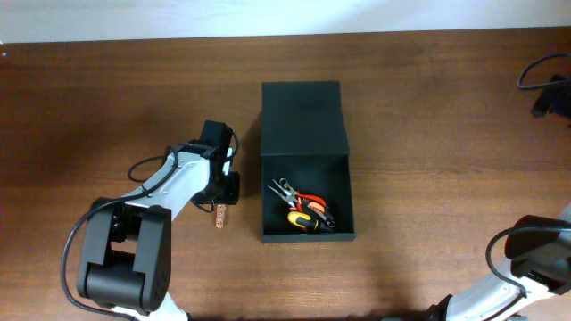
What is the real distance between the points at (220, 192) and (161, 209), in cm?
33.0
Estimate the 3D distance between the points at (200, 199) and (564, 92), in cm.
66.0
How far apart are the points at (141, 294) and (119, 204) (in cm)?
10.7
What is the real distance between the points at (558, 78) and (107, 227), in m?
0.686
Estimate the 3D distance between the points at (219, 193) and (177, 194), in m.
0.257
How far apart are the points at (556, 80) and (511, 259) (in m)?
0.312
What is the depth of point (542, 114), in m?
0.636
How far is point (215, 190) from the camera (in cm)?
78.5
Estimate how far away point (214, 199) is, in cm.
83.0
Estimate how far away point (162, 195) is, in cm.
51.9
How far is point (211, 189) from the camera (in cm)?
77.0
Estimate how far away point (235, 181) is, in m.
0.846
